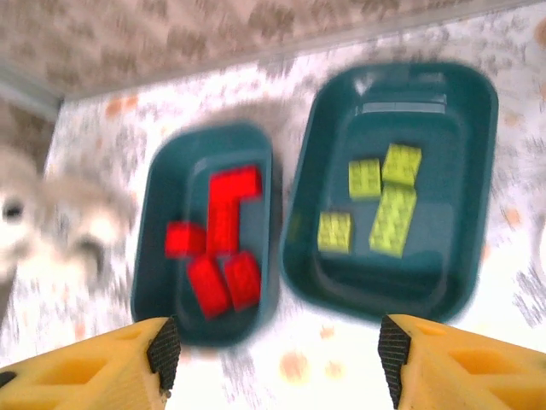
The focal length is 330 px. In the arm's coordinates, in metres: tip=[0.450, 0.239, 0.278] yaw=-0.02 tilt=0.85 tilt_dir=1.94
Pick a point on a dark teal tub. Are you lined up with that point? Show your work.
Dark teal tub: at (437, 107)
Going straight down, the gripper lands at: (385, 320)
Offset right in the image ≈ 0.079 m
Offset up in the image ≈ 0.208 m
Image right, in the arm's axes = (cos(yaw), sin(yaw)) = (cos(-0.02), sin(-0.02)) = (1.000, -0.020)
Image up, in the arm's axes = (-sin(yaw), cos(yaw)) = (0.020, 1.000)
Move = offset right · image right + offset up · image up = 0.079 · (1.000, -0.020) + 0.208 · (0.020, 1.000) = (0.083, 0.206) m
Target = tip + move = (0.450, 0.239) + (0.083, 0.206) = (0.533, 0.445) m
Length of the move = √(0.083² + 0.206²) = 0.222 m
Lined up (within 0.02 m)? 0.222 ≥ 0.02, so no
